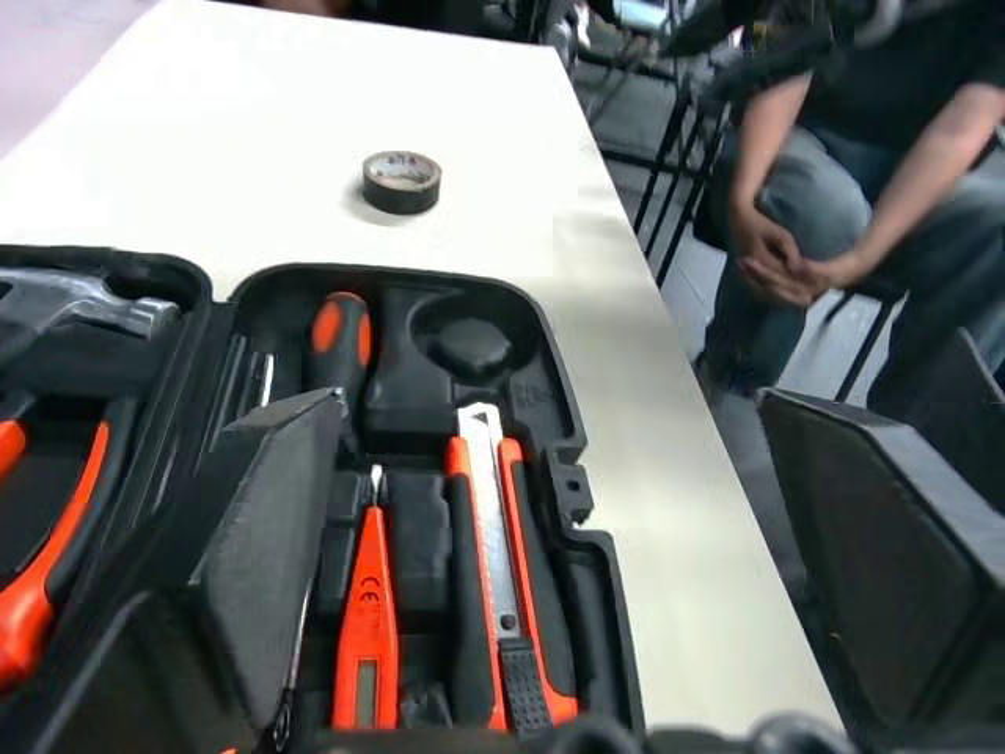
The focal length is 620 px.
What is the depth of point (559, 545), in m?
0.210
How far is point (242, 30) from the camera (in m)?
0.519
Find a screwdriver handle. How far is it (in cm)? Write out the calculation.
Position in the image: (339, 330)
Edges: (311, 349), (370, 355)
Size in pixels = sqrt((370 - 311)^2 + (355 - 349)^2) = 59 px
True size ≈ 2.4 cm
Depth = focal length * true size / size in pixels = 620 * 2.4 / 59 = 25.2 cm
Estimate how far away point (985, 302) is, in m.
0.811
